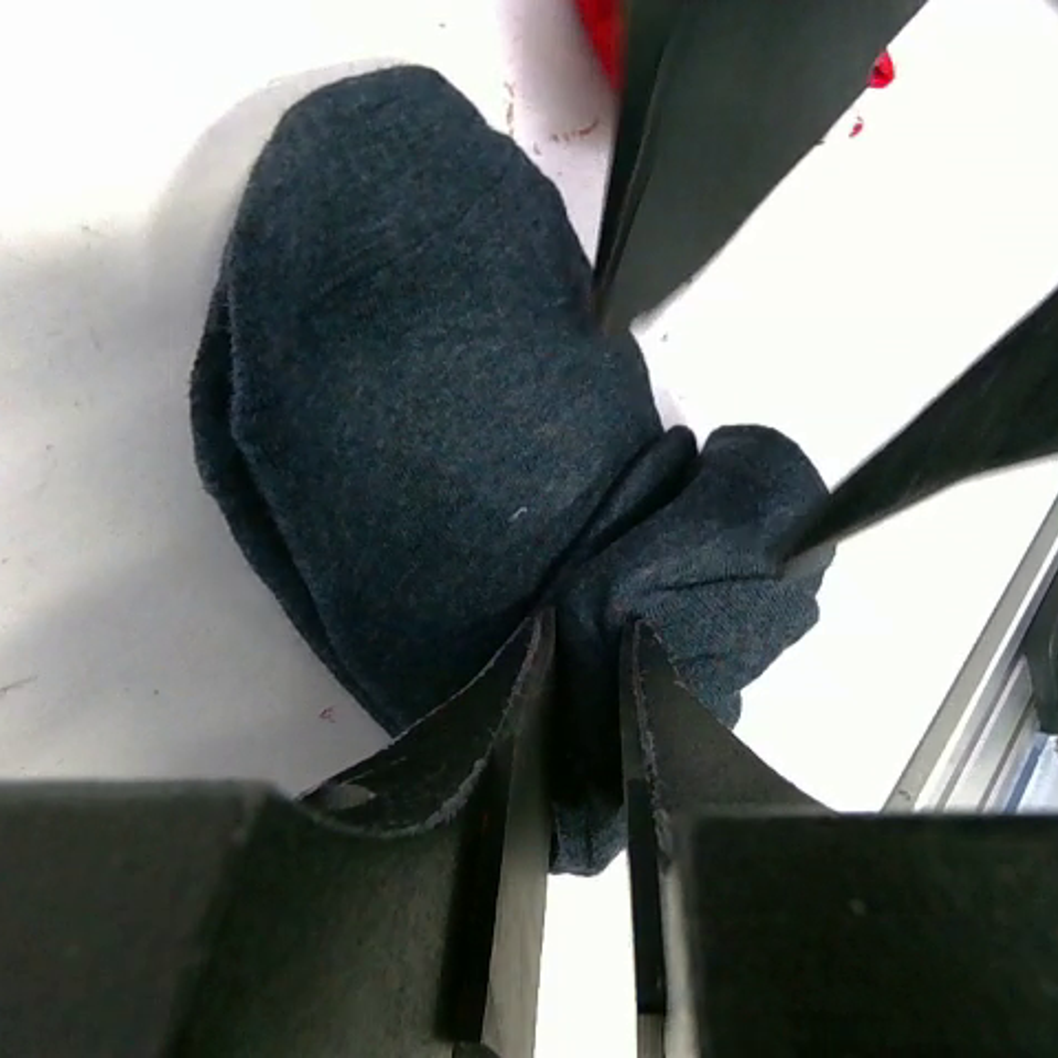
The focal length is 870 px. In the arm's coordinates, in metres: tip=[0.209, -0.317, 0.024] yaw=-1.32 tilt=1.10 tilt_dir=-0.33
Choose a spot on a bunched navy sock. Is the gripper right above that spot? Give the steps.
Bunched navy sock: pixel (433, 488)
Going straight down, the gripper lands at: (526, 626)
Gap right in the picture ≈ -0.026 m
Gap up in the picture ≈ 0.025 m
Picture right, in the arm's axes = (cos(yaw), sin(yaw)) = (cos(-1.32), sin(-1.32)) = (0.248, -0.969)
Picture up, in the arm's axes = (-sin(yaw), cos(yaw)) = (0.969, 0.248)
Move = gap right × picture right + gap up × picture up = -0.026 × (0.248, -0.969) + 0.025 × (0.969, 0.248) = (0.018, 0.031) m
New position = tip + move = (0.209, -0.317) + (0.018, 0.031) = (0.227, -0.286) m
Distance to move = √(0.018² + 0.031²) = 0.036 m
Lined up (within 0.02 m)? 0.036 ≥ 0.02, so no
